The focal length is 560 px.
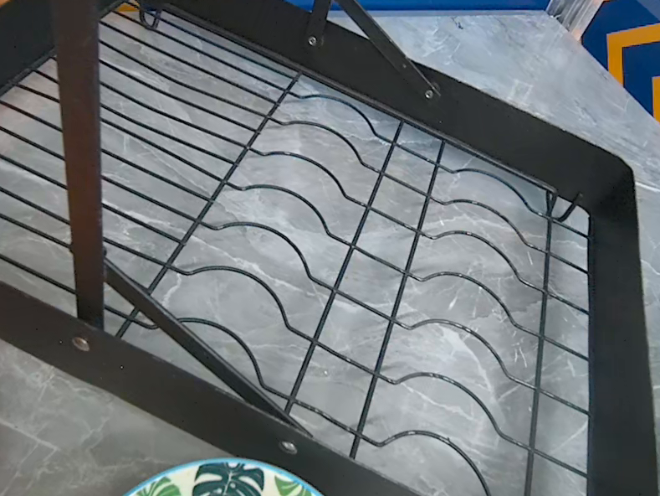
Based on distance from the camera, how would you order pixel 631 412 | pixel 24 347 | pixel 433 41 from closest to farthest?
pixel 24 347
pixel 631 412
pixel 433 41

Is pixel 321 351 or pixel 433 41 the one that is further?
pixel 433 41

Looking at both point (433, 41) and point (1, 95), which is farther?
point (433, 41)

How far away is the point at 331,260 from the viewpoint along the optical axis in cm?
36.6

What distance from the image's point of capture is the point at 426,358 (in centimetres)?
34.3

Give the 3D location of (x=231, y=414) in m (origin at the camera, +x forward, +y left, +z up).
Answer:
(0.232, 0.040, -0.063)

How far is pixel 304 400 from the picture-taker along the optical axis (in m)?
0.309

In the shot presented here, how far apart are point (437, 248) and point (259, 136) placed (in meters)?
0.152

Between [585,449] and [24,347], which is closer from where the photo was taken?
[24,347]

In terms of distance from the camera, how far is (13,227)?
325 mm

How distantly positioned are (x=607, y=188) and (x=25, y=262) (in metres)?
0.387

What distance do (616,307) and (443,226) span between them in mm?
126

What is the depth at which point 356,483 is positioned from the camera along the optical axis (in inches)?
9.10

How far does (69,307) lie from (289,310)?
0.395 feet

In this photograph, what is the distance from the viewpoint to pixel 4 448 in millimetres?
259

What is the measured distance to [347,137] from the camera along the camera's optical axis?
44.3 centimetres

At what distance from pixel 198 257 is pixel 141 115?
12.2cm

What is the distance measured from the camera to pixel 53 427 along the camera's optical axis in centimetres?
26.9

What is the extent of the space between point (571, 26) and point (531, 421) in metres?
0.580

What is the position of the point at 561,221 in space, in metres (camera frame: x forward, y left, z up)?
(0.447, -0.186, 0.020)

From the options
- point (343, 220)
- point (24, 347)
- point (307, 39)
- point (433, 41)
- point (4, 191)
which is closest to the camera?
point (24, 347)

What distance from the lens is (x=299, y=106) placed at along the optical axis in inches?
17.74

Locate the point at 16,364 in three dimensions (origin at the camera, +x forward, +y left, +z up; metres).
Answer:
(0.282, 0.155, -0.054)
